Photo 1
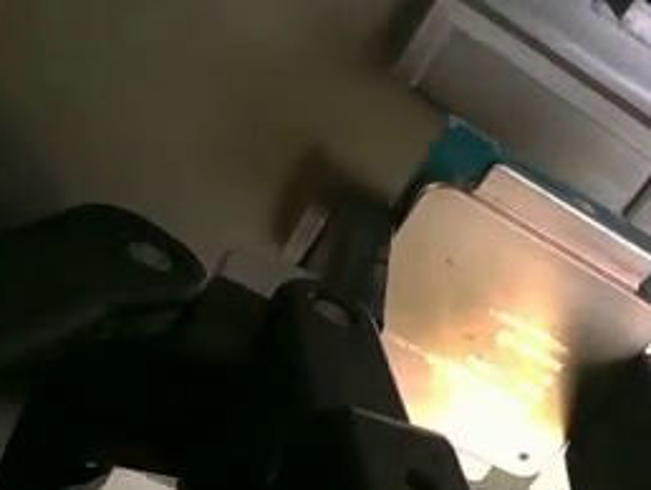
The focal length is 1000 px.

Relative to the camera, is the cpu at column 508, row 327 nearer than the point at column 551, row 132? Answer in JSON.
{"answer": true}
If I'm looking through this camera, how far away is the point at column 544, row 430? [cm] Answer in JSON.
{"answer_cm": 15.0}
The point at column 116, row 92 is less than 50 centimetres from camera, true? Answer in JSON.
{"answer": true}
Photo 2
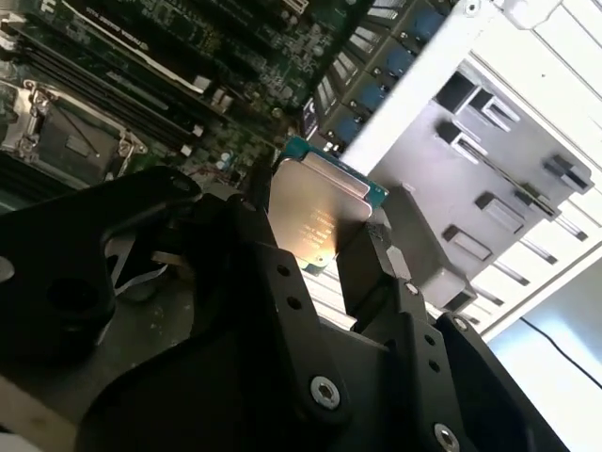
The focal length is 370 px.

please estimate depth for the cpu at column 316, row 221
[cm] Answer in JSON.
{"answer_cm": 14.7}
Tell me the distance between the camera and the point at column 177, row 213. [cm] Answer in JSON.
{"answer_cm": 10.4}
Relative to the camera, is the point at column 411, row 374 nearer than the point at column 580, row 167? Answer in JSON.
{"answer": true}
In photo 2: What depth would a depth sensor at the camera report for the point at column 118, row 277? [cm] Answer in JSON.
{"answer_cm": 9.1}
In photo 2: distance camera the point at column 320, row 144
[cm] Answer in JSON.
{"answer_cm": 21.9}
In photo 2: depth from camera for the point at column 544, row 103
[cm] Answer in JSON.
{"answer_cm": 34.0}
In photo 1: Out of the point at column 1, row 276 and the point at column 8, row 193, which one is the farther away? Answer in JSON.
{"answer": "point at column 8, row 193"}
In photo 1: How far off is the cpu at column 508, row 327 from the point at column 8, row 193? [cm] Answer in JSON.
{"answer_cm": 11.7}
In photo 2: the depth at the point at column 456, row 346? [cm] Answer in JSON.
{"answer_cm": 10.6}
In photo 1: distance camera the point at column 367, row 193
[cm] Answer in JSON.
{"answer_cm": 20.6}
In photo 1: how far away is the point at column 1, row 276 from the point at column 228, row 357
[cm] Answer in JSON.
{"answer_cm": 2.4}
